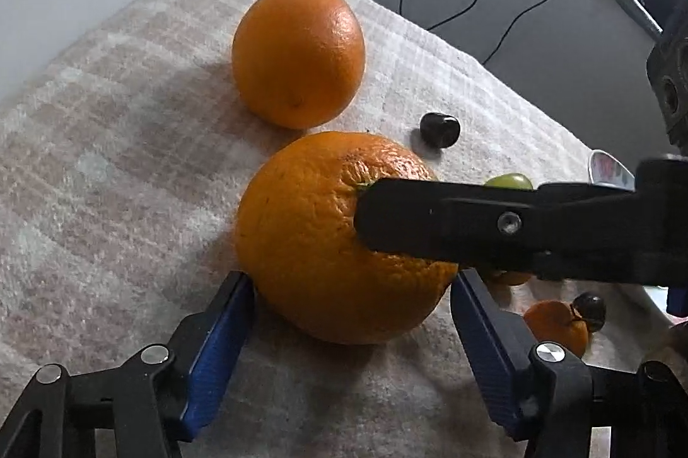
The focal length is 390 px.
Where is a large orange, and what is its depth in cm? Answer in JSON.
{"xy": [310, 244], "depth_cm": 9.9}
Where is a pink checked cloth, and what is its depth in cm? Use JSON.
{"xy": [45, 200], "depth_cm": 10.6}
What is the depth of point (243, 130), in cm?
17.0
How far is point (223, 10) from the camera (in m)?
0.223
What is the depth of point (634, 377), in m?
0.061
